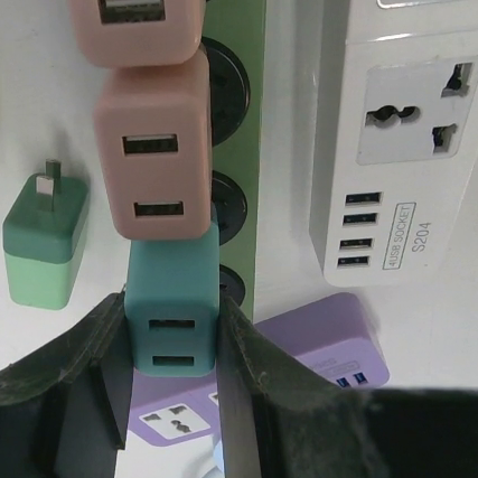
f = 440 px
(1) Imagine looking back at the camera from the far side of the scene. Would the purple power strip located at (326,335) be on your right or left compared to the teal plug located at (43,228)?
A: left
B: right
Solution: A
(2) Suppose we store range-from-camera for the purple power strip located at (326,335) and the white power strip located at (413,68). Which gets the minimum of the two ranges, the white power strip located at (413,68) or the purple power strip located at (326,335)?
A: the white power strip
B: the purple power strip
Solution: A
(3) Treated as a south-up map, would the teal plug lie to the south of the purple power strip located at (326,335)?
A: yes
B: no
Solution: A
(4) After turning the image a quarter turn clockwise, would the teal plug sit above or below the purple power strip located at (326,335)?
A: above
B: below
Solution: A
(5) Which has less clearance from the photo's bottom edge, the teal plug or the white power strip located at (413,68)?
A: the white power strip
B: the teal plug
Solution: B
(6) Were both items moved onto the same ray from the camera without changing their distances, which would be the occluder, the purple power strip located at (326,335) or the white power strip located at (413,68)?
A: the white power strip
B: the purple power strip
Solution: A
